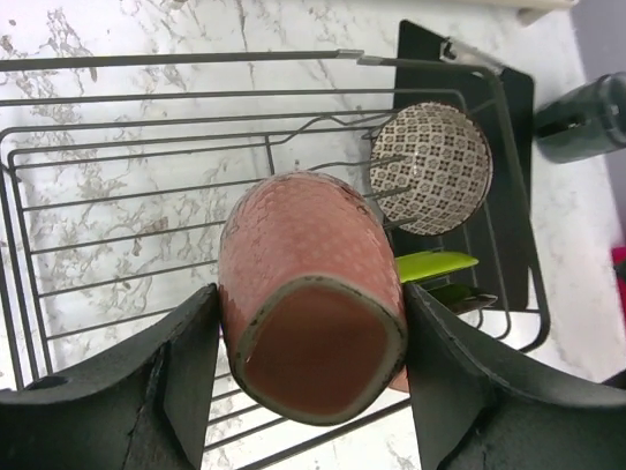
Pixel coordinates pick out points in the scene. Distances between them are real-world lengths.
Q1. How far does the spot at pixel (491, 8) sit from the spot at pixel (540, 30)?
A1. approximately 9.2 centimeters

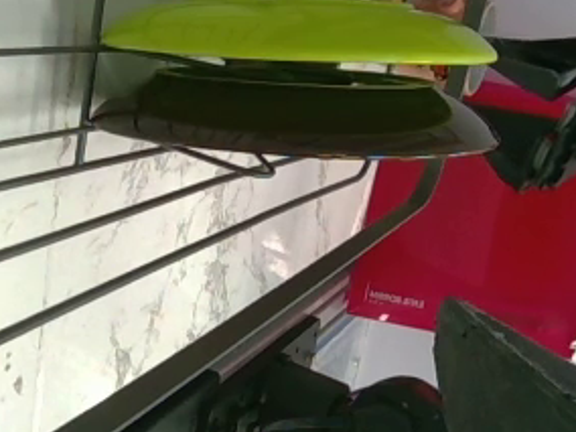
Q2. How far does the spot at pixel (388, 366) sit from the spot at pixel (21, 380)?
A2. approximately 62.6 centimeters

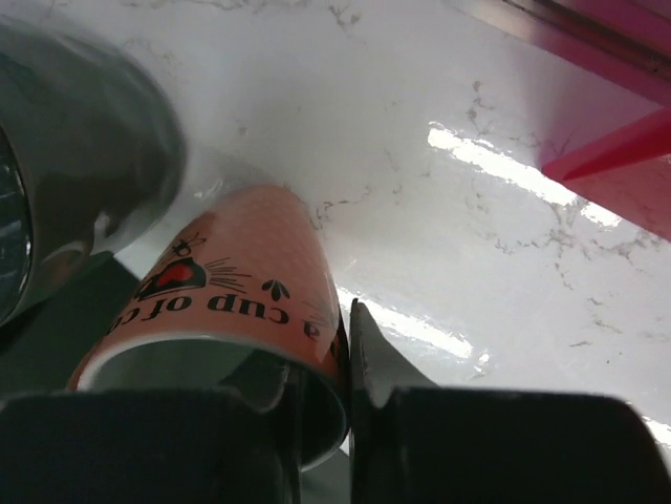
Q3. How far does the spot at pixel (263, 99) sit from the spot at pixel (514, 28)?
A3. approximately 9.7 centimeters

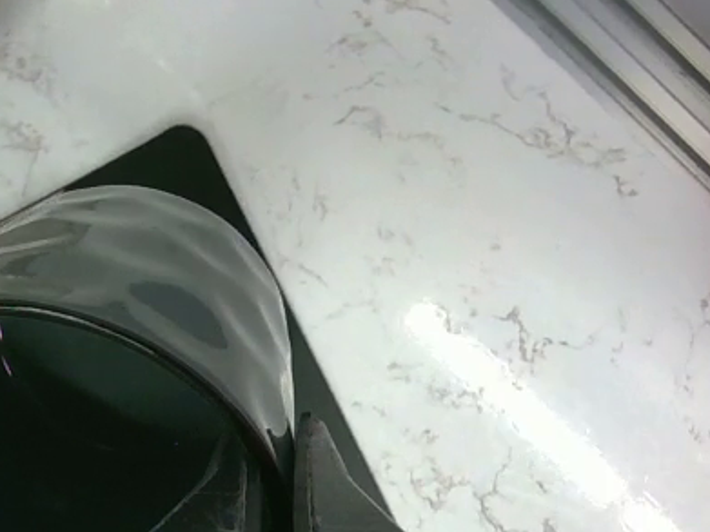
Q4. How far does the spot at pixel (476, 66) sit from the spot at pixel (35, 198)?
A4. approximately 19.9 centimeters

